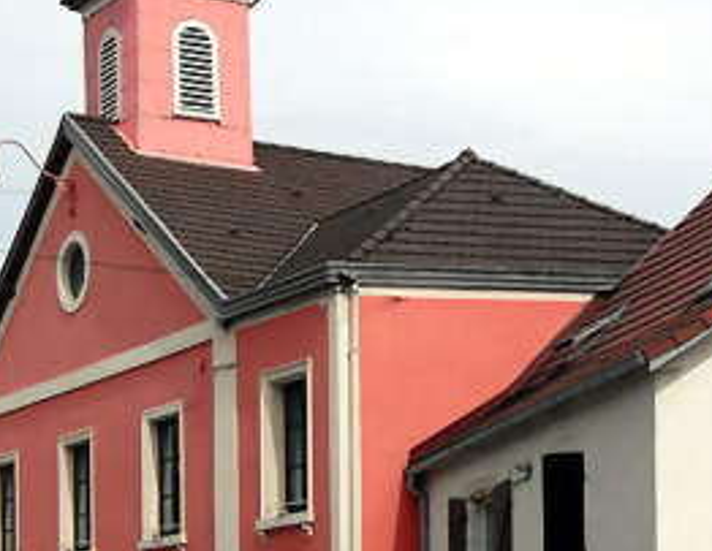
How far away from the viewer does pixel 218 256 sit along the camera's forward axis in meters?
32.0

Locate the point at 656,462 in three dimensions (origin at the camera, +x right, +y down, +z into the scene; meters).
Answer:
(2.80, 1.75, 22.32)

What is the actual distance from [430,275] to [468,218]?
190 cm

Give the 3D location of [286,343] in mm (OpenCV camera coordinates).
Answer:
(-858, 840, 29538)

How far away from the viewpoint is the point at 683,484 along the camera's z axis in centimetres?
2236

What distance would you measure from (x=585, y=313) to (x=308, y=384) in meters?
3.61

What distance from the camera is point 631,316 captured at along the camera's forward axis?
86.8 ft

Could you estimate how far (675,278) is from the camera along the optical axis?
2665 centimetres

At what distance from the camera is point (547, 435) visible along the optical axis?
82.1ft

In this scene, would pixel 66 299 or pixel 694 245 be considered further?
pixel 66 299

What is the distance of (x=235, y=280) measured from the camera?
31395 millimetres

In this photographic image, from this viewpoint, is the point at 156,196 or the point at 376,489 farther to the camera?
the point at 156,196

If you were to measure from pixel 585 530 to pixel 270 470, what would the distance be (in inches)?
272

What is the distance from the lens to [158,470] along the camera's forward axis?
33.2 metres

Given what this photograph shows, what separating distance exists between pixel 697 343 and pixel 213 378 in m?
10.2

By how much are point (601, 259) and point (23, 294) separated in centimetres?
1117

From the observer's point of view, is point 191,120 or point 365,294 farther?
point 191,120

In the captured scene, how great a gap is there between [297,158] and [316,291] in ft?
29.9

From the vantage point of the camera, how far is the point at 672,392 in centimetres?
2244

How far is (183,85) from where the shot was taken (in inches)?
1437

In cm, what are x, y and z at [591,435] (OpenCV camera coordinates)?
(236, 161, 2399)
